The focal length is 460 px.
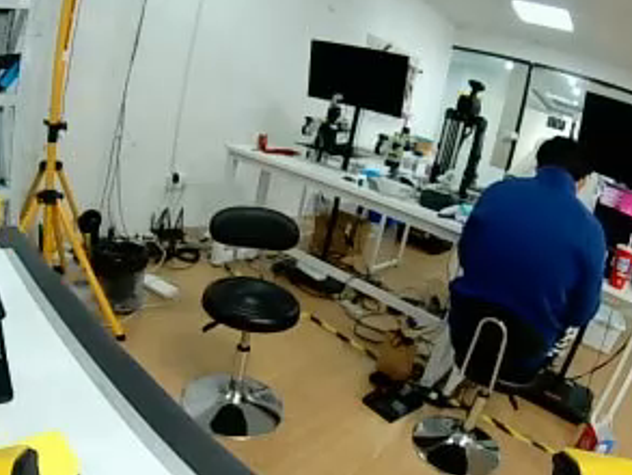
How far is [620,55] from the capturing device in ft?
13.080

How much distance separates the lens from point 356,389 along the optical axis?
73.18 inches

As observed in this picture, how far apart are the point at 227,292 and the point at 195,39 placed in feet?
6.791

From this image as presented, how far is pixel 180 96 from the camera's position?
281.7 centimetres

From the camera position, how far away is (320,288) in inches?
108.62

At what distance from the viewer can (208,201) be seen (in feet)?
10.883

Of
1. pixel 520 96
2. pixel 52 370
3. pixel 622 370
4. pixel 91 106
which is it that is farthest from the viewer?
pixel 520 96

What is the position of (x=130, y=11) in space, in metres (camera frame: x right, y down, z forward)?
(-1.088, -1.366, 2.324)

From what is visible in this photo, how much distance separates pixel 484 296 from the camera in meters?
1.320

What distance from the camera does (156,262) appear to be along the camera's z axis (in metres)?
2.662

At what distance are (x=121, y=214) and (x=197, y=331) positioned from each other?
118.7 centimetres

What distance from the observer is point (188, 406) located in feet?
4.913

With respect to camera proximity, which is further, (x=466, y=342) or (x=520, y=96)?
(x=520, y=96)

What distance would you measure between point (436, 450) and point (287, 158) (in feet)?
5.563

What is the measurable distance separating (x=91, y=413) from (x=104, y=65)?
2.494 m

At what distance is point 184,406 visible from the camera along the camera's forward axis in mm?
1493

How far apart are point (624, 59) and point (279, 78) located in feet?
13.056

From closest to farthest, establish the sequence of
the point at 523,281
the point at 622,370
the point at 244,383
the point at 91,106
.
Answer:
the point at 523,281, the point at 244,383, the point at 622,370, the point at 91,106

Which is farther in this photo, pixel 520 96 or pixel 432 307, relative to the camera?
pixel 520 96

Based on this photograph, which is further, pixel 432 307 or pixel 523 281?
pixel 432 307

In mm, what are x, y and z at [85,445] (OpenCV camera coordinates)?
(-204, 184, 336)

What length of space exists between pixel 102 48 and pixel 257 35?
124.5 centimetres

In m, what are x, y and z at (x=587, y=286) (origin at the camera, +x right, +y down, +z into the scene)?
(0.789, 0.130, 1.145)
